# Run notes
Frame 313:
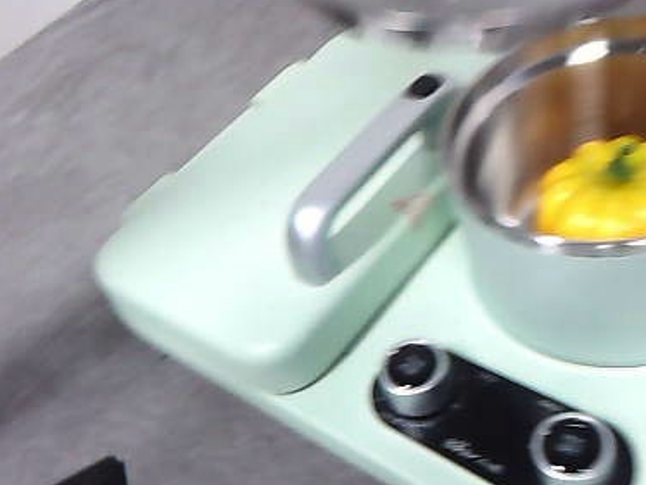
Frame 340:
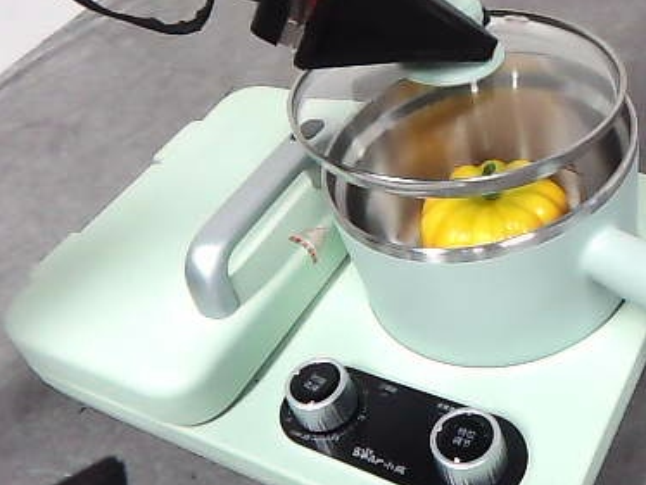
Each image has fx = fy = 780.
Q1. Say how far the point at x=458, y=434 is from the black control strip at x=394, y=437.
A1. about 4.0 cm

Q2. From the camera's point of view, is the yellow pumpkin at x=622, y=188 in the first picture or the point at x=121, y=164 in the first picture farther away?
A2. the point at x=121, y=164 in the first picture

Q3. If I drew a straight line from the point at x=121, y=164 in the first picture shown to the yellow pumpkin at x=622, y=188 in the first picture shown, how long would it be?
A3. about 45.9 cm

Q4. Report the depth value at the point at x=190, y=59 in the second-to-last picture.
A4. about 78.2 cm

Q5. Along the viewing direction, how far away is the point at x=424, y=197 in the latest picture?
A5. about 36.7 cm

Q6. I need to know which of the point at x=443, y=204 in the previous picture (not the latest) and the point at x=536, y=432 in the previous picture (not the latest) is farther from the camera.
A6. the point at x=443, y=204 in the previous picture (not the latest)

